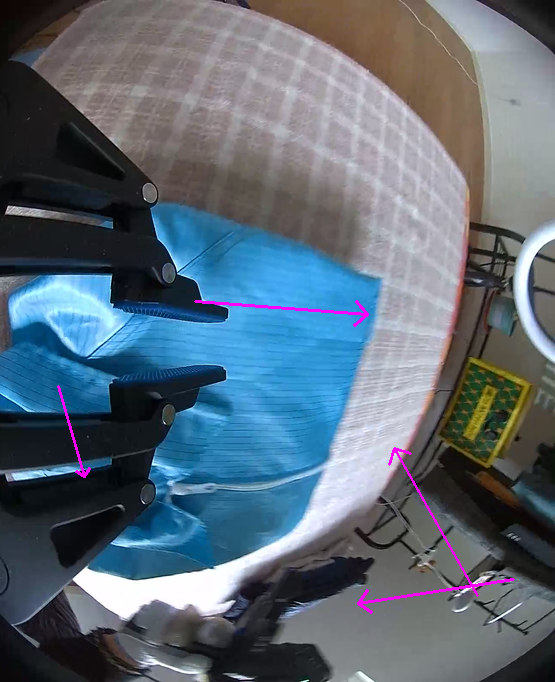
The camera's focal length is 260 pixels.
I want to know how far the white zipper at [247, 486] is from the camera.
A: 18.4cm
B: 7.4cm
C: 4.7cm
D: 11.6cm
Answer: A: 18.4cm
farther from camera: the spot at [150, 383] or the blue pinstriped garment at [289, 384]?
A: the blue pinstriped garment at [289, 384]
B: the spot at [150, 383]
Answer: A: the blue pinstriped garment at [289, 384]
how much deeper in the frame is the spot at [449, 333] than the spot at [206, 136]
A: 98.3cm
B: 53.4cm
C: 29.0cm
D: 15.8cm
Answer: C: 29.0cm
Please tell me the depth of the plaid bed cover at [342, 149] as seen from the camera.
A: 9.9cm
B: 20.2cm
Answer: B: 20.2cm
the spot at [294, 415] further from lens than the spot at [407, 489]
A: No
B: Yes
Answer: A: No
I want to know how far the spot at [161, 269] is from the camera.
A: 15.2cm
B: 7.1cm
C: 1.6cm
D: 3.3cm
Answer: B: 7.1cm
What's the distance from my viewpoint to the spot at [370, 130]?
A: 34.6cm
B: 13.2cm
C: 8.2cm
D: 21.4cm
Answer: D: 21.4cm
